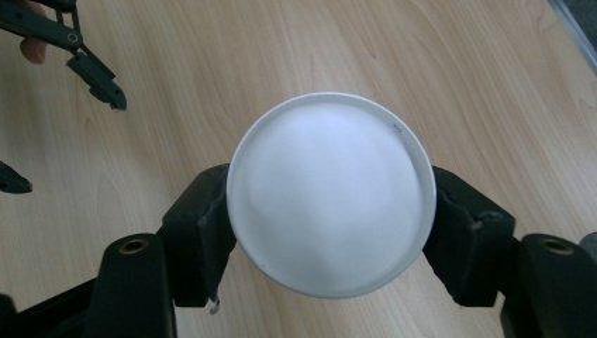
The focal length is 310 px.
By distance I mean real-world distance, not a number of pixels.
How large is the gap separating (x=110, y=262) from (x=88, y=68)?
6.91 inches

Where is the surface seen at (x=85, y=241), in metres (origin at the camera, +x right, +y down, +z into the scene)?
(-0.189, 0.065, 0.270)

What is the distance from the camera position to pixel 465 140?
0.28 meters

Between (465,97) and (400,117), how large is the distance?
0.07 m

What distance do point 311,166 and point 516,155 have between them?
0.908 ft

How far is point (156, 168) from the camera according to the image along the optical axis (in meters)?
0.28

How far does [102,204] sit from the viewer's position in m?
0.28

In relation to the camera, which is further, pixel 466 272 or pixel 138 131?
pixel 138 131

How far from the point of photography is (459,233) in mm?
73

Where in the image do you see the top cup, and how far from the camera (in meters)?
[330,193], 0.082 meters

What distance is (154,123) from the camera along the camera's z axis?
0.956 ft

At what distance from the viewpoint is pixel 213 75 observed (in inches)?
11.83

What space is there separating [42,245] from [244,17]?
0.936ft

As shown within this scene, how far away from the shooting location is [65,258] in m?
0.27

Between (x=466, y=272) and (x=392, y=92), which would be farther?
(x=392, y=92)

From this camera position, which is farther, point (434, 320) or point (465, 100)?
point (465, 100)

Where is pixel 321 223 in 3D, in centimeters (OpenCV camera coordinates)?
(0.6, 1.5, 8.1)

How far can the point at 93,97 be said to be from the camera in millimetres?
298
